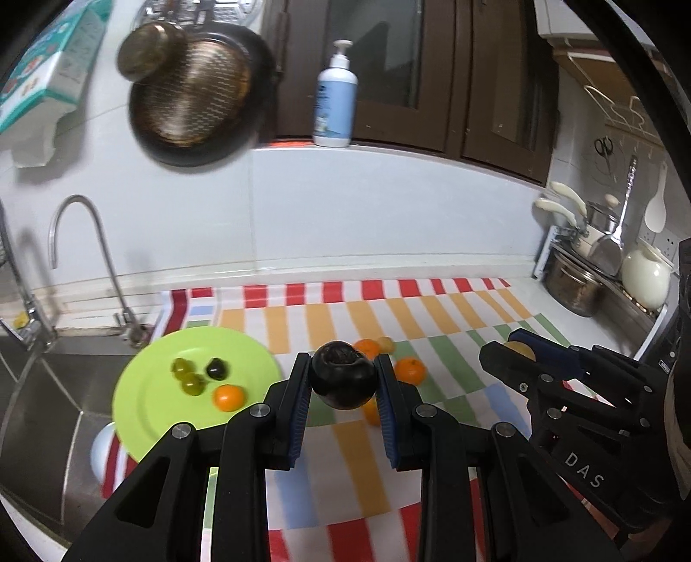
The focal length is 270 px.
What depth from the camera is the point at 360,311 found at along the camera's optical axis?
1.440ft

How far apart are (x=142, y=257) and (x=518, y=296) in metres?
0.776

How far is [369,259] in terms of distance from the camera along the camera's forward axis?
0.483 m

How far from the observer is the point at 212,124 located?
26.0 centimetres

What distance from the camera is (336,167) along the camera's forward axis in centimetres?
37.7

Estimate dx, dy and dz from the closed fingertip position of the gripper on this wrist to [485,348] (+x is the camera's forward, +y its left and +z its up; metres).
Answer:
(0.015, -0.090, 0.001)

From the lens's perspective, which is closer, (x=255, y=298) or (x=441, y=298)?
(x=255, y=298)

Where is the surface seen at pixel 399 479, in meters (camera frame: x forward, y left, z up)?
(0.210, -0.056, -0.181)

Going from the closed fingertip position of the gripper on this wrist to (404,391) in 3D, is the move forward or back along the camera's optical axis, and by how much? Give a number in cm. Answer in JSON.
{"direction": "back", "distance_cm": 3.9}

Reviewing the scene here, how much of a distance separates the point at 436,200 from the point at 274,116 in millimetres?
324

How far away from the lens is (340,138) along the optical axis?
0.360 metres

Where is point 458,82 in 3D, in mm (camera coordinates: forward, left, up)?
(374, -238, 432)

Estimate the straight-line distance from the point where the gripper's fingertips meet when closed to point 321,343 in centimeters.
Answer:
24.2

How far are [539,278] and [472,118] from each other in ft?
1.546

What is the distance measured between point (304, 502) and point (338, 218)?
0.397m

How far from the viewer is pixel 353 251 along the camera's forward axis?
47.0 centimetres

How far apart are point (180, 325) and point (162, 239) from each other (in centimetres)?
14.6

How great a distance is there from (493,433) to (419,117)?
1.732 ft

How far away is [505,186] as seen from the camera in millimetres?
461

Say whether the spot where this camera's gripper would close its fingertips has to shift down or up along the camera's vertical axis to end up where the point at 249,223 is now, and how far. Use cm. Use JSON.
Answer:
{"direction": "up", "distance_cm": 14.6}

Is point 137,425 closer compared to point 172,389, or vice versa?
point 137,425

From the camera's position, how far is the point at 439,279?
1.733 feet

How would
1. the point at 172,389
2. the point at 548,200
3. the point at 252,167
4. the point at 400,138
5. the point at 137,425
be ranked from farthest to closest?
the point at 548,200 → the point at 400,138 → the point at 252,167 → the point at 172,389 → the point at 137,425

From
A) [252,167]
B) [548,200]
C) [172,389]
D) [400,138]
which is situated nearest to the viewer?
[172,389]

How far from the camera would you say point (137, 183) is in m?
0.297

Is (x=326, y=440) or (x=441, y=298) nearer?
(x=326, y=440)

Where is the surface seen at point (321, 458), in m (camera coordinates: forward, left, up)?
(0.227, 0.021, -0.163)
